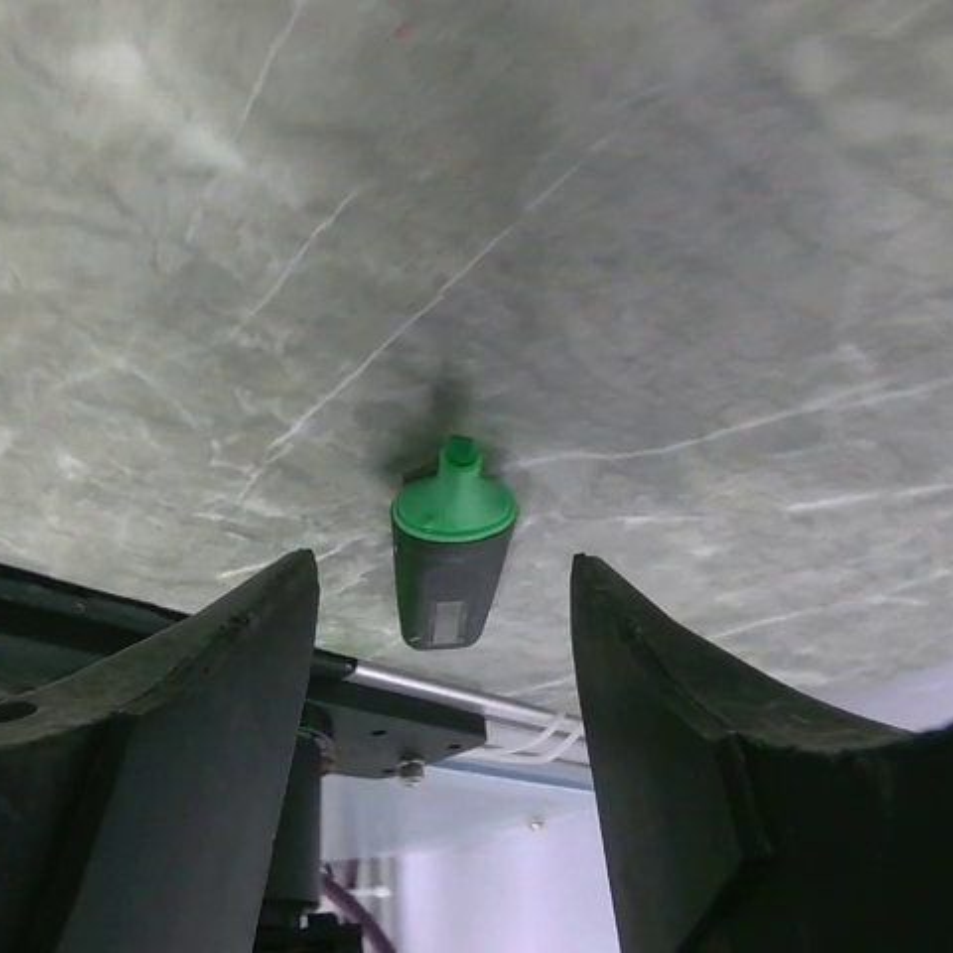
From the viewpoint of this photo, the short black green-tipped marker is 16.4 centimetres away.
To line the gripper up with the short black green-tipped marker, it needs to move 0.3 centimetres right.
